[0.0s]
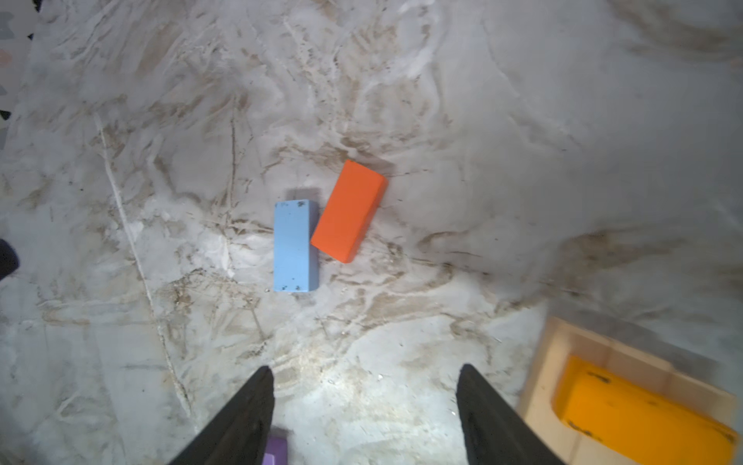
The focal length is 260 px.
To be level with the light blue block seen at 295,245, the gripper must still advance 99 mm.
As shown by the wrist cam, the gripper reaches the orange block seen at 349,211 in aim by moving up.
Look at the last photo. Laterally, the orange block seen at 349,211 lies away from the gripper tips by 9 mm left.
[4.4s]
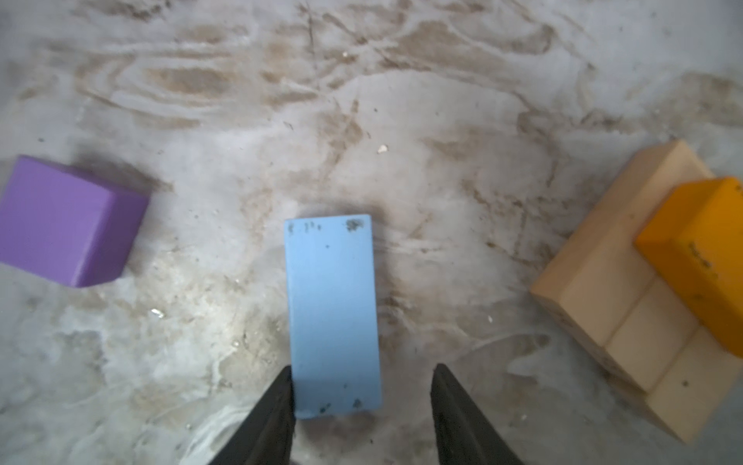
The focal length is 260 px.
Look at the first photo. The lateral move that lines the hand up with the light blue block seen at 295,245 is 47 mm left.
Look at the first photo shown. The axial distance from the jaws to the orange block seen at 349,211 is 99 mm.
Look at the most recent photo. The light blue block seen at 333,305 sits 31 mm from the gripper's fingertips.
